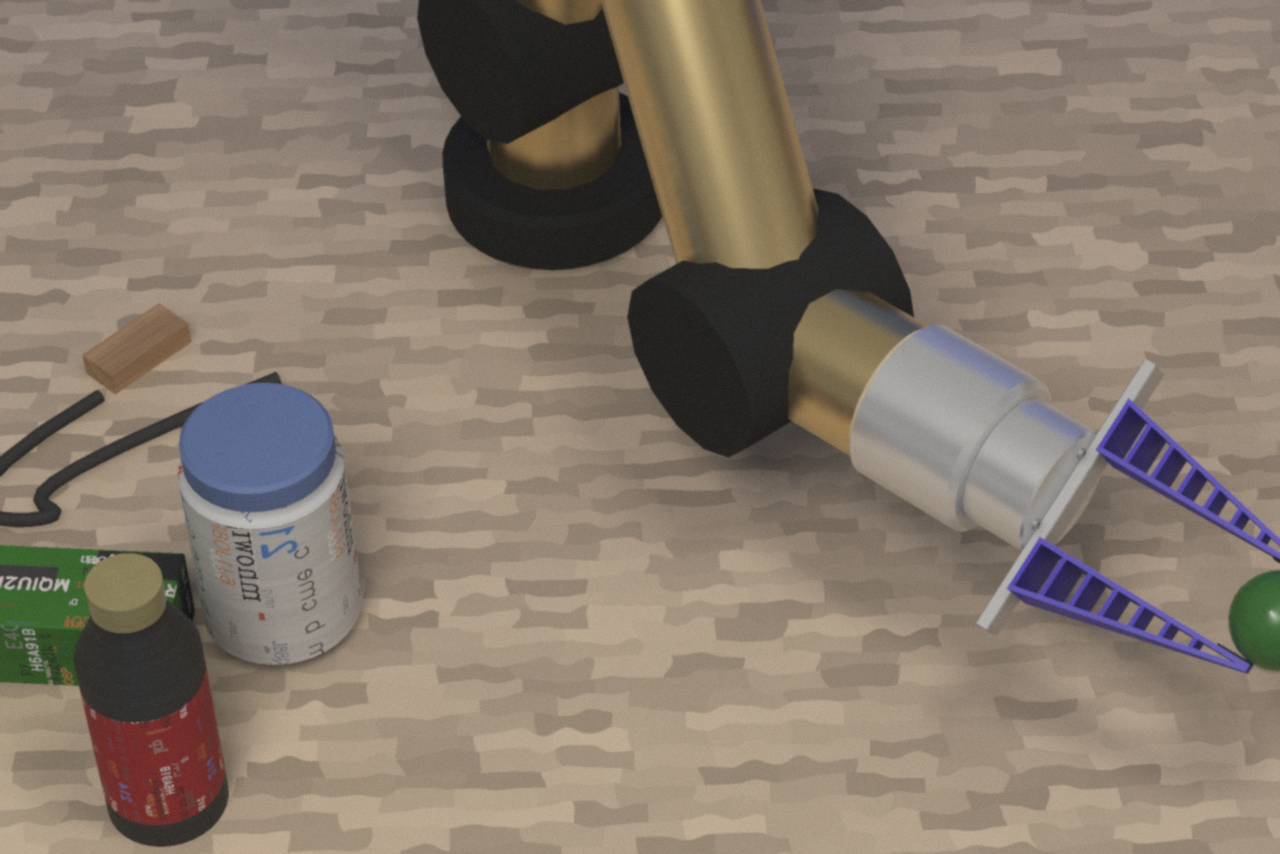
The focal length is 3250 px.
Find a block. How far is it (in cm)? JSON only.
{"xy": [137, 348], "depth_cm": 152.8}
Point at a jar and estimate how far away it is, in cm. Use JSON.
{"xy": [269, 523], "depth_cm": 133.6}
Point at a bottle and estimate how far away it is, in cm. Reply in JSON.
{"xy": [149, 707], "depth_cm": 127.6}
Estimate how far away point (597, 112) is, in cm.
154.3
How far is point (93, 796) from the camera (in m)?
1.358
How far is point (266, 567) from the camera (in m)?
1.353
